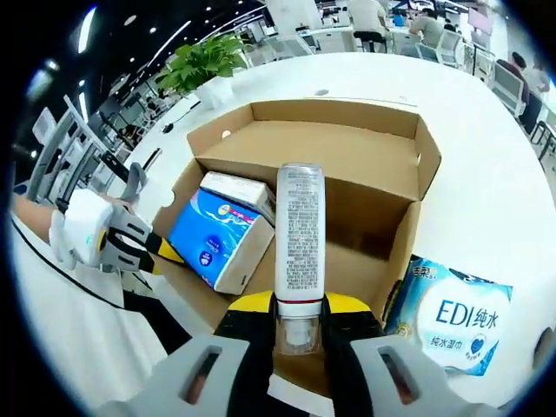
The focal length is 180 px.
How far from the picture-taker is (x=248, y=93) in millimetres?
592

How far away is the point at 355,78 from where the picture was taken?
0.43 metres

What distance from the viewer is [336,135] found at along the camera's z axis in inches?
8.80

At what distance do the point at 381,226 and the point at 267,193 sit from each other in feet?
0.42

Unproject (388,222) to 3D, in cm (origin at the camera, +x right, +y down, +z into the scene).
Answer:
(9.1, 1.0, 15.8)

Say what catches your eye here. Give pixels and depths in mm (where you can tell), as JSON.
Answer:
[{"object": "open cardboard shoe box", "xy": [347, 165], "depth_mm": 163}, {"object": "blue soft tissue pack", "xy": [217, 241], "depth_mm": 188}, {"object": "potted plant", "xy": [208, 62]}, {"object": "small white carton", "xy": [239, 186], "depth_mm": 214}, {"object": "white tube", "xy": [300, 230], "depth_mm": 101}, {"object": "box lid", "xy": [334, 152], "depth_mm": 187}]

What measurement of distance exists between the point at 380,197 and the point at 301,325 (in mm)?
111

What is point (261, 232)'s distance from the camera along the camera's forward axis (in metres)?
0.21

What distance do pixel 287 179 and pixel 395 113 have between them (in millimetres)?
208

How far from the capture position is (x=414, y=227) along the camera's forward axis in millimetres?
106

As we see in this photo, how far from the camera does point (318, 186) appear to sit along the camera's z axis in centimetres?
10.5

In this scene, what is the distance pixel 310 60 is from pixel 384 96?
0.58m

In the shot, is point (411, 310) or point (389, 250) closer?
point (411, 310)

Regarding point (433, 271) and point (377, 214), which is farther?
point (377, 214)

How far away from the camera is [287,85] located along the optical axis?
0.52 m

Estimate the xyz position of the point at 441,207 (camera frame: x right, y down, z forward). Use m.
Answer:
(0.202, -0.008, 0.188)

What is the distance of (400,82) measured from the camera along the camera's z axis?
368 mm

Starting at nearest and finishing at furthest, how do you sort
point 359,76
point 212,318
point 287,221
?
point 287,221 → point 212,318 → point 359,76
